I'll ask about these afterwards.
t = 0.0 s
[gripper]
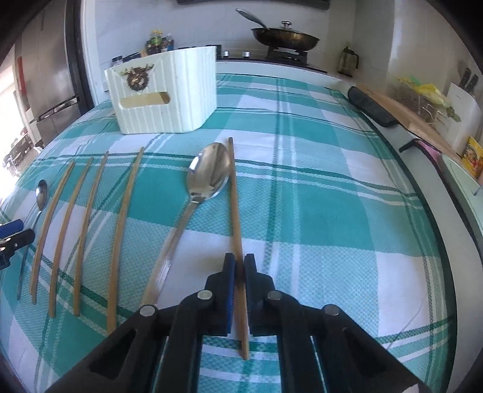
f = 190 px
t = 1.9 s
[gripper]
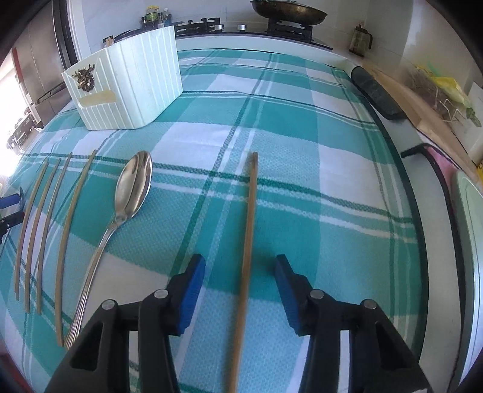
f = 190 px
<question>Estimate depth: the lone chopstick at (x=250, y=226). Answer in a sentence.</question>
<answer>It's roughly 13.7cm from the lens.</answer>
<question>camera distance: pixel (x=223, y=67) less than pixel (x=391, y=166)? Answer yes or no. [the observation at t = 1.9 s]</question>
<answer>No</answer>
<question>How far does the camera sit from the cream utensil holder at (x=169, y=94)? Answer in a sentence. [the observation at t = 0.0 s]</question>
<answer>I'd say 19.6cm.</answer>
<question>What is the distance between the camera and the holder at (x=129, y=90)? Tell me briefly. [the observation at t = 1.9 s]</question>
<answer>15.5cm or so.</answer>
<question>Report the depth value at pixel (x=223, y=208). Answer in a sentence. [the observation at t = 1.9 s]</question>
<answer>It's 14.6cm away.</answer>
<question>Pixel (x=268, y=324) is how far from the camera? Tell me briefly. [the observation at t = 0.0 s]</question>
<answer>6.6cm or so.</answer>
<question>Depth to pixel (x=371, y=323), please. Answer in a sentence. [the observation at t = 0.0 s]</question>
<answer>It's 9.1cm away.</answer>
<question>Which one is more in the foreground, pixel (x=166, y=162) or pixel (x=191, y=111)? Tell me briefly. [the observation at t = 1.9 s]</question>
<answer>Pixel (x=166, y=162).</answer>
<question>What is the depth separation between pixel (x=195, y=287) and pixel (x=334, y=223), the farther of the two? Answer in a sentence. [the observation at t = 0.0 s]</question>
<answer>Pixel (x=334, y=223) sits 3.4cm further back.</answer>
